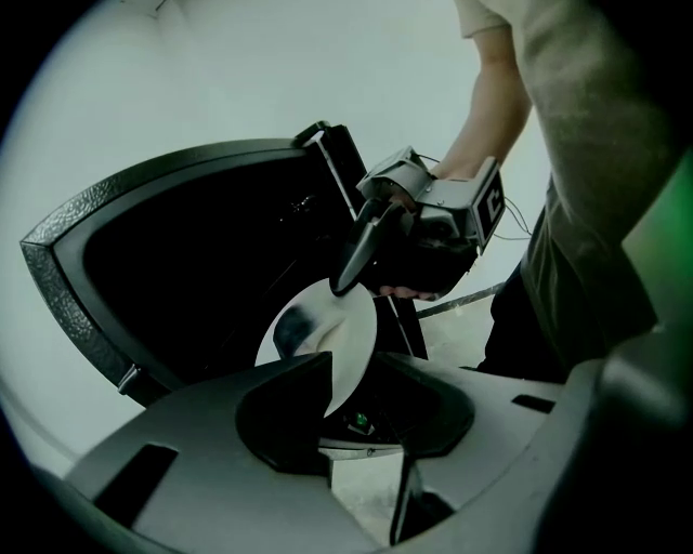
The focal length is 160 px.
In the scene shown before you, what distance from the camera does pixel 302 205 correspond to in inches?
10.62

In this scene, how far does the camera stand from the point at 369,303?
127mm

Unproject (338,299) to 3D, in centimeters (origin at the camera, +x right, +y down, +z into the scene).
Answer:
(-1.1, 2.3, 15.6)

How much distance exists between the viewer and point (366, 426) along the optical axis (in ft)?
1.378

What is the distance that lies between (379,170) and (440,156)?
0.635 metres

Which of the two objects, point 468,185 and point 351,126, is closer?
point 468,185

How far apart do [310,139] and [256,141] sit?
0.120 metres

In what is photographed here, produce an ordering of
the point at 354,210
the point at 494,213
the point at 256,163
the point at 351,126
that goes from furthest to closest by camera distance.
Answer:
the point at 351,126, the point at 354,210, the point at 256,163, the point at 494,213

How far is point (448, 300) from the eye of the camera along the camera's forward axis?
0.959 meters

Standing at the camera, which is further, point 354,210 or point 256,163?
point 354,210

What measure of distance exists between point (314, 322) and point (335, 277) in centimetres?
4.7

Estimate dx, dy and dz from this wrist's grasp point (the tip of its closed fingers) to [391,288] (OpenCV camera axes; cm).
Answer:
(3.1, -4.1, 4.2)

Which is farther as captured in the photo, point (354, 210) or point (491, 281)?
point (491, 281)

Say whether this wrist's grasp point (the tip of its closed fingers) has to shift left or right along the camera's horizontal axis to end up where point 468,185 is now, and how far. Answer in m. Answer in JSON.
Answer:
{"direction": "right", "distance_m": 0.074}

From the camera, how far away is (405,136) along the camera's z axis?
0.499 meters

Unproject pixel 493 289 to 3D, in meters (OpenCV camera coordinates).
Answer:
(0.960, 0.095, 0.886)

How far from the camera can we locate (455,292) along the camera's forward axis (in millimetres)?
923

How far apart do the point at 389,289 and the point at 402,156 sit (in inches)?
5.22

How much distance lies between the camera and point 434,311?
3.337 feet

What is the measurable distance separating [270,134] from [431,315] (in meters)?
1.326

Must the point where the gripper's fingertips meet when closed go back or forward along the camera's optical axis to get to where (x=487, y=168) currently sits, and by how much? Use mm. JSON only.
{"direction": "back", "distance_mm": 29}

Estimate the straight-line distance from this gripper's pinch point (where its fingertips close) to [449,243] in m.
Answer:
0.117

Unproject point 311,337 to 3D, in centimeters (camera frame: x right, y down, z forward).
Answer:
(-3.3, 5.3, 13.3)

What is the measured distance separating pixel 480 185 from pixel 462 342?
3.372ft

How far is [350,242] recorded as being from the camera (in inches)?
5.93

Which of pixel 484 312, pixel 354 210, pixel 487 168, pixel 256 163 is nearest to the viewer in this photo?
pixel 487 168

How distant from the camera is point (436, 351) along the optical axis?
2.779 ft
